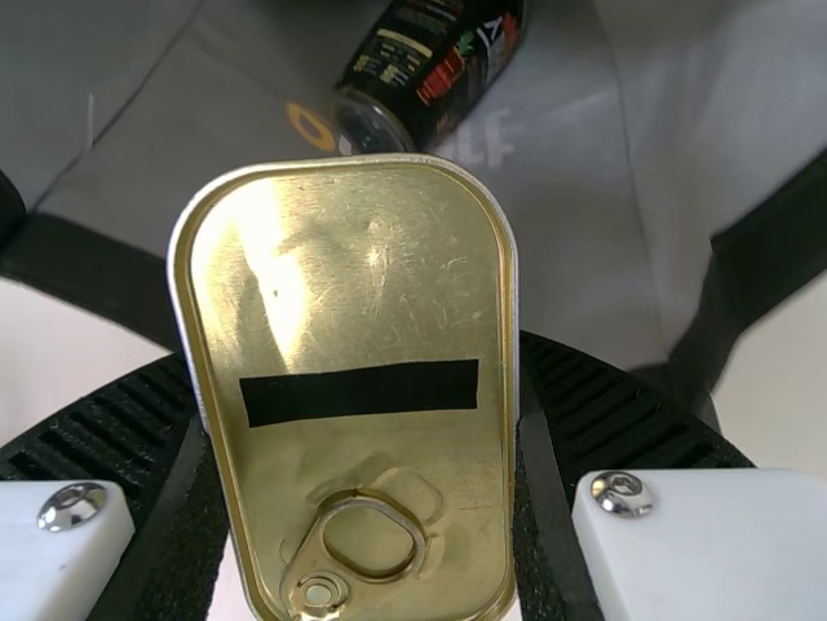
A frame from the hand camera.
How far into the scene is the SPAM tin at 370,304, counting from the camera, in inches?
about 3.4 inches
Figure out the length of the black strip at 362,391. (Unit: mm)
about 41 millimeters
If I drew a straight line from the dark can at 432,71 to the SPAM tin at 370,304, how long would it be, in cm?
about 22.3 centimeters
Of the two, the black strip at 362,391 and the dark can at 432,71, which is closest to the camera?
the black strip
